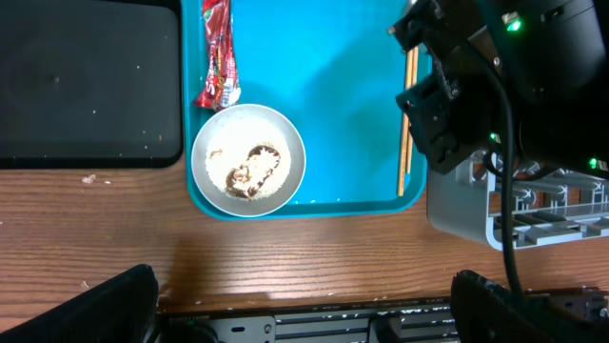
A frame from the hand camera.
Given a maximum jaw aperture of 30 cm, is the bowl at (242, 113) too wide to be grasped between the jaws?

no

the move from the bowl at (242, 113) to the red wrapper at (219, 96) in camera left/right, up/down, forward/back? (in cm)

1.9 cm left, 1.4 cm up and 2.0 cm back

